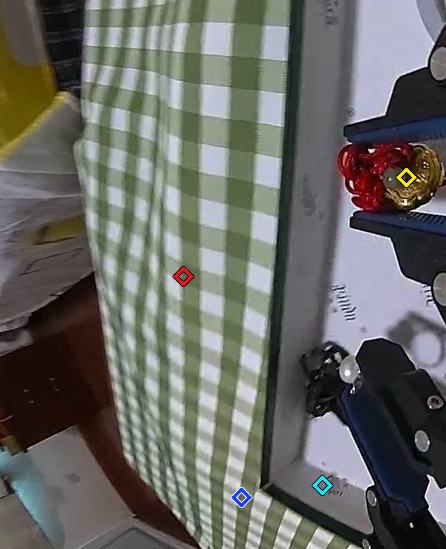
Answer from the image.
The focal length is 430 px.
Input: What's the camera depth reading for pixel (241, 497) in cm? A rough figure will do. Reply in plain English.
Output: The z-distance from the camera to pixel (241, 497) is 33 centimeters.
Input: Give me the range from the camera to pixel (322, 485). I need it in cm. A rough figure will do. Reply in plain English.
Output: The depth of pixel (322, 485) is 23 centimeters.
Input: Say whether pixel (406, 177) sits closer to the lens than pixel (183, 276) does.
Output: Yes
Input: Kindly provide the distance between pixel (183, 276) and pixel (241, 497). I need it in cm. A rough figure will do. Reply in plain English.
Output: As the crow flies, pixel (183, 276) to pixel (241, 497) is 21 centimeters.
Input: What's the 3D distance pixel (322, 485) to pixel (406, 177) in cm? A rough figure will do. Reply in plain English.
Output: Pixel (322, 485) and pixel (406, 177) are 20 centimeters apart.
